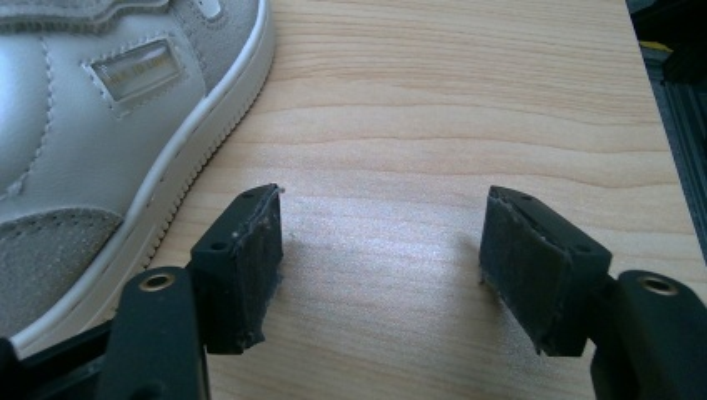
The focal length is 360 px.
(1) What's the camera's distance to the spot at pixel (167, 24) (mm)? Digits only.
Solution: 103
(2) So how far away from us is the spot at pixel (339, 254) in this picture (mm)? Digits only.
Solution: 110
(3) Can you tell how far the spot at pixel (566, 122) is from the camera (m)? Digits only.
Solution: 0.135
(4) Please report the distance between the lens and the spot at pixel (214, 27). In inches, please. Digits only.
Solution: 4.6
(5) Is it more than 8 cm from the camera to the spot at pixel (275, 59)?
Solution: yes
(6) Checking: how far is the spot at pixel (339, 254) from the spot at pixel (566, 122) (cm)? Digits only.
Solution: 9.8
